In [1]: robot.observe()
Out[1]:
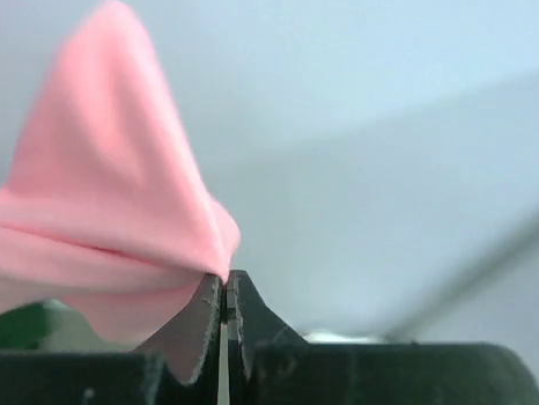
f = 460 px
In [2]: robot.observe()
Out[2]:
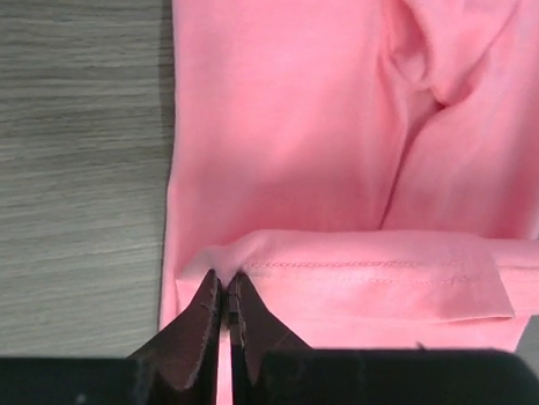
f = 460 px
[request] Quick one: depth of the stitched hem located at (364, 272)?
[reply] About 6.5 in.
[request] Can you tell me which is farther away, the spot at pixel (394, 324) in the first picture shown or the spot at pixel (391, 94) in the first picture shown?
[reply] The spot at pixel (394, 324) in the first picture shown.
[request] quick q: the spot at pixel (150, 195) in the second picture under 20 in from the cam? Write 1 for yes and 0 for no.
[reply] 1
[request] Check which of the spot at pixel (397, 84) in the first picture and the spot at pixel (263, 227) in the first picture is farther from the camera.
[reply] The spot at pixel (263, 227) in the first picture.
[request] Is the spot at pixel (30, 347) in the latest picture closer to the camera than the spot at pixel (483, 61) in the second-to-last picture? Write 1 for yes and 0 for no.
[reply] 1
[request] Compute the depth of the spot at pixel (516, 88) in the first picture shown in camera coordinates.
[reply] About 24.2 in.
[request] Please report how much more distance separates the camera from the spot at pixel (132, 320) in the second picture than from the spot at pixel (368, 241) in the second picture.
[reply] About 1.7 in.
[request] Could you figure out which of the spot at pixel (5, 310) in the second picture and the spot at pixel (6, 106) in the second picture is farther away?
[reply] The spot at pixel (5, 310) in the second picture.
